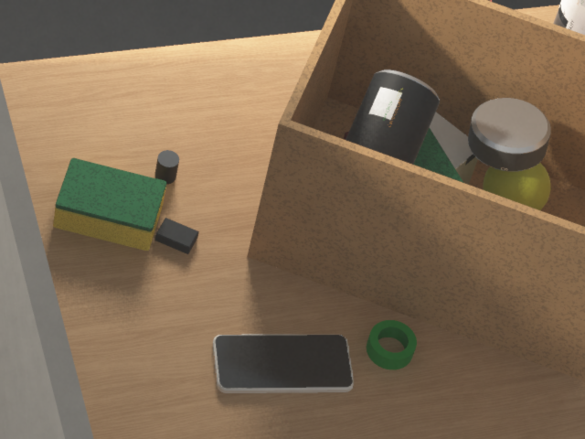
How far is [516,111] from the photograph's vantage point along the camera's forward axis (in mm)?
2200

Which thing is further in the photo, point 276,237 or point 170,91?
point 170,91

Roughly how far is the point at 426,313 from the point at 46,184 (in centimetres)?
42.9

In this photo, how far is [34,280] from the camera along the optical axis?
5.044 feet

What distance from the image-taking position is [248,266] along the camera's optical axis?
7.158 feet

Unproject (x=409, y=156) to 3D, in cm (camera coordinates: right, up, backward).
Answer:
(11.9, 6.4, -209.7)

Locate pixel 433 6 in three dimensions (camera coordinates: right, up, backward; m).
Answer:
(0.150, 0.225, -2.187)

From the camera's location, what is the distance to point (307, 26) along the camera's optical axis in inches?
137.01

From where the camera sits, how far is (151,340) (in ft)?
6.906

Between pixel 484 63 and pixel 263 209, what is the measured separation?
302 millimetres

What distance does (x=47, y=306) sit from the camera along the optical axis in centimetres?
152.5

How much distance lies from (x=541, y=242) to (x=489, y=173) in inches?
8.03

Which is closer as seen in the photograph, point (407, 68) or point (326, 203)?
point (326, 203)

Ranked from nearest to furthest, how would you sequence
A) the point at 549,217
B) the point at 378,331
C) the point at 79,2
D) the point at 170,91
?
the point at 549,217 → the point at 378,331 → the point at 170,91 → the point at 79,2

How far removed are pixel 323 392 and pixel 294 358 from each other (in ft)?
0.152

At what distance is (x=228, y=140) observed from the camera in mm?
2284

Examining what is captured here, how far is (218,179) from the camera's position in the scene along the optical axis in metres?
2.247
